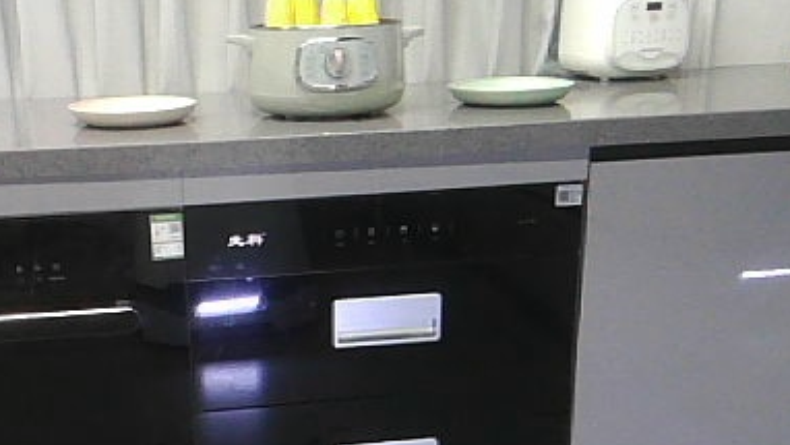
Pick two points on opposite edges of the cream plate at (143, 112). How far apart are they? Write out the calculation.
Real size: about 18.2 cm
Opposite edges: (71, 112), (193, 112)
Size in the image = 193 - 71 = 122 px
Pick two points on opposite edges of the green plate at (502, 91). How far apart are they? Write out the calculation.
Real size: about 18.0 cm
Opposite edges: (451, 91), (569, 91)
Size in the image = 569 - 451 = 118 px
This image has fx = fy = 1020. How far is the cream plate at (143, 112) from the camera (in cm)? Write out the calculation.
Distance = focal length * real size / size in the image = 1020 * 18.2 / 122 = 152.2 cm
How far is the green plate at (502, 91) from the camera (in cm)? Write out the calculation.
Distance = focal length * real size / size in the image = 1020 * 18.0 / 118 = 155.6 cm
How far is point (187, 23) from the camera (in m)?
1.966
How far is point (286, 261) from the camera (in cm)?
147.3
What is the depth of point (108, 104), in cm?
163.6
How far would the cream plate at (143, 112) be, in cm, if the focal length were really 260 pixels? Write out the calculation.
Distance = focal length * real size / size in the image = 260 * 18.2 / 122 = 38.8 cm
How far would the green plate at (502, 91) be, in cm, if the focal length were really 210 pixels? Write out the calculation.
Distance = focal length * real size / size in the image = 210 * 18.0 / 118 = 32.0 cm
